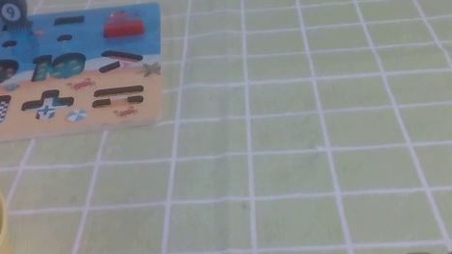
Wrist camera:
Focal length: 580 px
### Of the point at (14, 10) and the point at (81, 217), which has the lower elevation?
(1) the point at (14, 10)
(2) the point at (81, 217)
(2) the point at (81, 217)

